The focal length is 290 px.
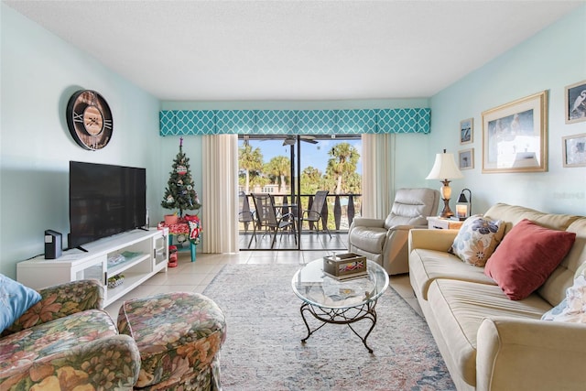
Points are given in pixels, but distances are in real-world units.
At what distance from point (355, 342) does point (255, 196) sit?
3371mm

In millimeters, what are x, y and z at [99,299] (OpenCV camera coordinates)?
(-1088, 586, 1655)

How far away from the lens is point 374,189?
4.46 meters

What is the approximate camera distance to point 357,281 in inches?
79.3

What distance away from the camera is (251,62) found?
3000 millimetres

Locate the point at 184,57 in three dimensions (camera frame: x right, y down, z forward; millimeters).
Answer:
(-1056, -1345, 2867)

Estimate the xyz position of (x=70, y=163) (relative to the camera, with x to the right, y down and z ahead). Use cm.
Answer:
(-175, -25, 233)

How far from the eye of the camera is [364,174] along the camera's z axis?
446cm

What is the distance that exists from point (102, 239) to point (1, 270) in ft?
2.79

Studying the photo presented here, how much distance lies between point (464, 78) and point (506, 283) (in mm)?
2795

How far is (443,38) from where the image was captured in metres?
2.53

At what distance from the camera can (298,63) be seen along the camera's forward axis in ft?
9.92

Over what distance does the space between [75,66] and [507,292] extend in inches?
149

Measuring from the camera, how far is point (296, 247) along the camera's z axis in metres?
4.85

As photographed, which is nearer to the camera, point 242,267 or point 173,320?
point 173,320

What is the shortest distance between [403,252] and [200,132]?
3.24 m

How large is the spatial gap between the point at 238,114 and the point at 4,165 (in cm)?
282

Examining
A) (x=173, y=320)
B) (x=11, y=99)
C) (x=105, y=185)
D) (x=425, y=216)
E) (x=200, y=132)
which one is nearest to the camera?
(x=173, y=320)

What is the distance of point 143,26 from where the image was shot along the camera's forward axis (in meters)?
2.30

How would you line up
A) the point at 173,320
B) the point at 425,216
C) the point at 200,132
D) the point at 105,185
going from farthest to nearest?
1. the point at 200,132
2. the point at 425,216
3. the point at 105,185
4. the point at 173,320

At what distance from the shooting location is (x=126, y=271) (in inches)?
126

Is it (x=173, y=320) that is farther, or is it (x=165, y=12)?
(x=165, y=12)

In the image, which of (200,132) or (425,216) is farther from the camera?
(200,132)
